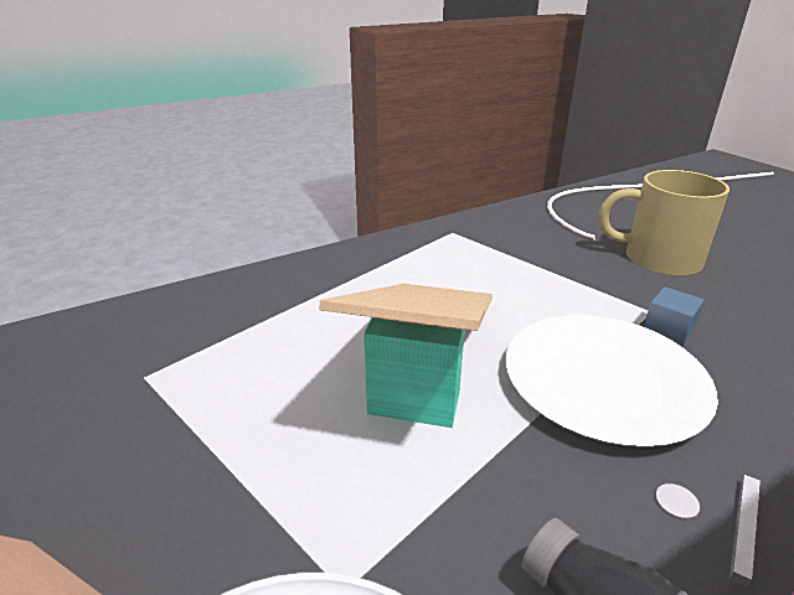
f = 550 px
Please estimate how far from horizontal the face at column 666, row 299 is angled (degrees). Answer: 1
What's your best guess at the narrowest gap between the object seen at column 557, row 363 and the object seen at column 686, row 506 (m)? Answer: 0.023
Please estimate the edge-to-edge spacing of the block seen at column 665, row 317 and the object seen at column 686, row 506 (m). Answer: 0.149
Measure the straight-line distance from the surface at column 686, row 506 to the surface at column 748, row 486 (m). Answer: 0.041
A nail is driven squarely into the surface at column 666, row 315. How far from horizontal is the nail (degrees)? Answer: 1
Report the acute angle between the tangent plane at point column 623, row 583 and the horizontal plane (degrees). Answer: 20
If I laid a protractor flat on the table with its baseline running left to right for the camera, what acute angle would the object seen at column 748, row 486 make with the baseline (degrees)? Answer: 58
